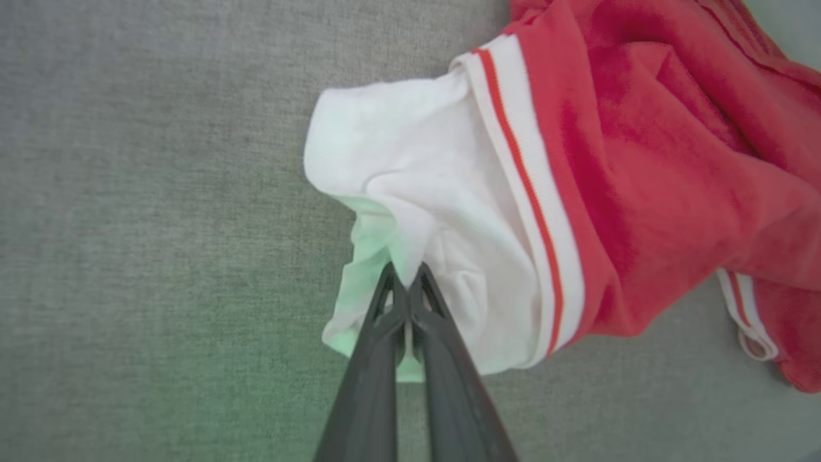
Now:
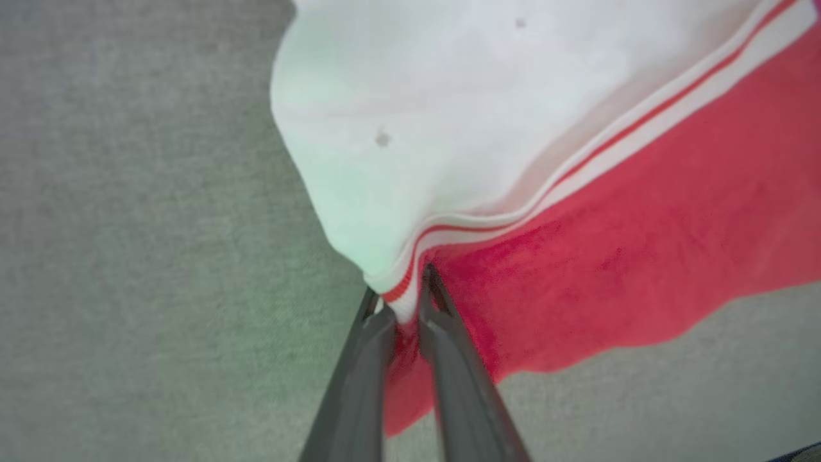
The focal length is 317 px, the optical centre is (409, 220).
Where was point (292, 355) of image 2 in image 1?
[250, 139]
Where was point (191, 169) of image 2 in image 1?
out of view
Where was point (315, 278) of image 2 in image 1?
[292, 68]
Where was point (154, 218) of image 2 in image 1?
out of view
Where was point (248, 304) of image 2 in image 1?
[221, 79]
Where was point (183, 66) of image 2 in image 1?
out of view
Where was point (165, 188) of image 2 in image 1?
out of view
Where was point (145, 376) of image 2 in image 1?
[74, 136]
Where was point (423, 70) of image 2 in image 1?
out of view
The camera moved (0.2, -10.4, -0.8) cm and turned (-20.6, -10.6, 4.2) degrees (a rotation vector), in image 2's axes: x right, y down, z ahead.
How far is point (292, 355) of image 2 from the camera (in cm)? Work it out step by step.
Same point in image 1: (250, 139)
Lens distortion: small
With the camera's turn undone = (250, 139) rotated by (20.6, 10.6, -4.2) degrees = (289, 24)
Shift in y = 24 - 355 = -331 px
Pixels from centre = 24 - 220 = -196 px
Depth = (focal length * move down - pixels from centre * move ahead) / shift = (317 * (-10.4) - (-196) * (-0.8)) / (-331) = (-3296.8 - 156.8) / (-331) = -3453.6 / (-331) = 10.4 cm
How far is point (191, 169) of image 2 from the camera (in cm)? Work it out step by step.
Same point in image 1: out of view, so can't triangulate
Depth ≈ 8.9 cm
